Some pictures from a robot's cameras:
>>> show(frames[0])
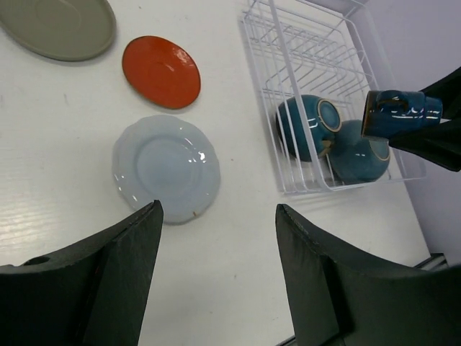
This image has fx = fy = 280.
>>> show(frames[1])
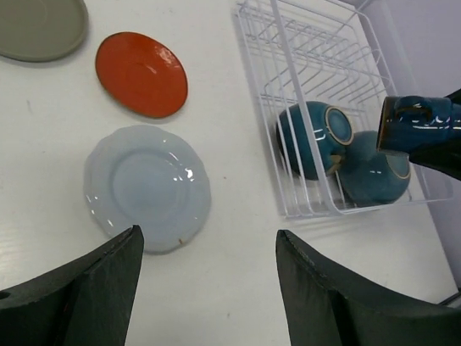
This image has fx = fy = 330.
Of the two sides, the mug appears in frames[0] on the right.
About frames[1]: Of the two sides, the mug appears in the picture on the right.
